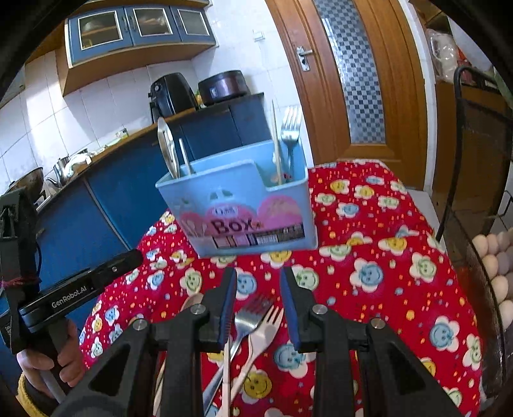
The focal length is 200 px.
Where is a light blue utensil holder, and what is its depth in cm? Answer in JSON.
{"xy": [230, 207], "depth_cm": 22.3}
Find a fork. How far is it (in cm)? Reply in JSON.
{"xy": [248, 317], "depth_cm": 18.2}
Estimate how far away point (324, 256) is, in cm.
22.1
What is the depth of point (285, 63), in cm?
98.6
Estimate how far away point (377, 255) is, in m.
0.19
